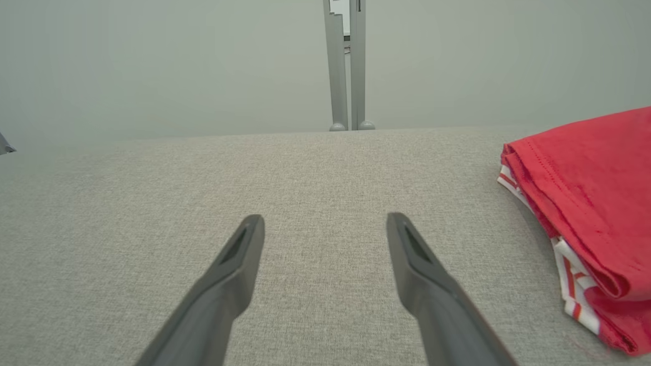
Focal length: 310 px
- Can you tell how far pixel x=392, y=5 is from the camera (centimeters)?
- 60.1 cm
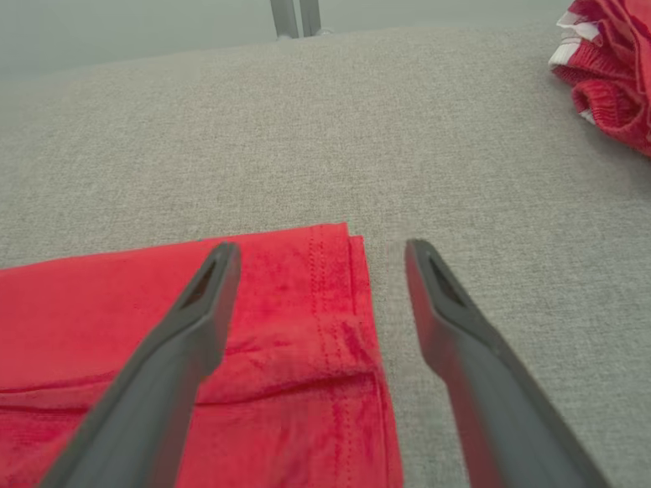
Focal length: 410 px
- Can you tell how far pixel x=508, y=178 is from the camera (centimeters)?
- 23.1 cm
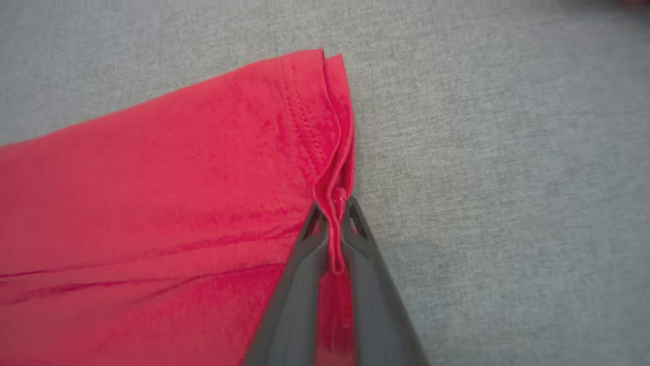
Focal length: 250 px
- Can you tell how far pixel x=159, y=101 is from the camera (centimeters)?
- 12.3 cm
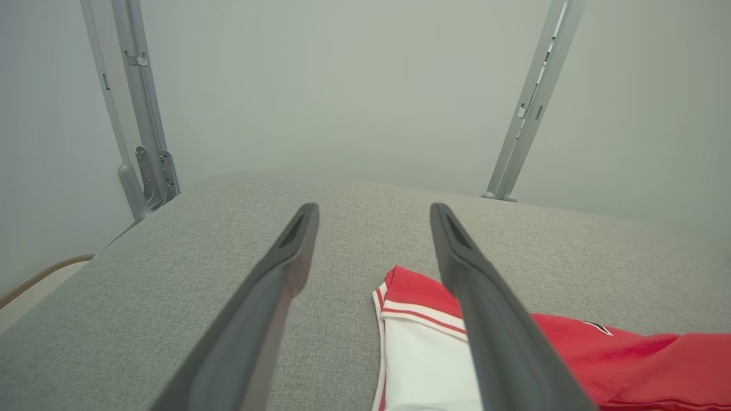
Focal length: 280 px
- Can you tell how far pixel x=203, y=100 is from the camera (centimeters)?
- 75.0 cm
